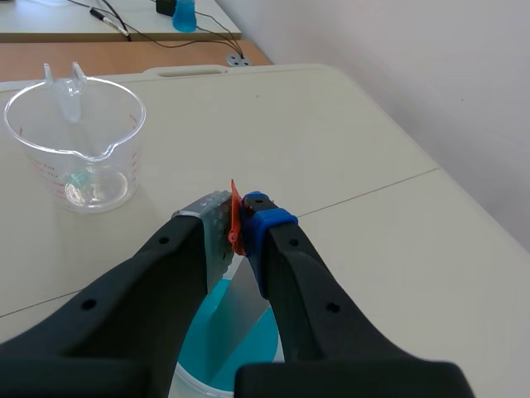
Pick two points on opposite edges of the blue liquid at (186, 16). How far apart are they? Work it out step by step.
Real size ≈ 6.0 cm
Edges: (173, 16), (195, 16)
Apparent size = 195 − 173 = 22 px
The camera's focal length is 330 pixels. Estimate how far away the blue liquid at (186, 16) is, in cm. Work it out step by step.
Depth = focal length × real size ÷ apparent size = 330 × 6.0 ÷ 22 = 90.0 cm
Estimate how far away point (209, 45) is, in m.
0.93
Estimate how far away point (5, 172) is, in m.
0.29
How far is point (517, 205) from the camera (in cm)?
51.2
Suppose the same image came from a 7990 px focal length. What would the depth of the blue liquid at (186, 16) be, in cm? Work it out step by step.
Depth = focal length × real size ÷ apparent size = 7990 × 6.0 ÷ 22 = 2179.1 cm
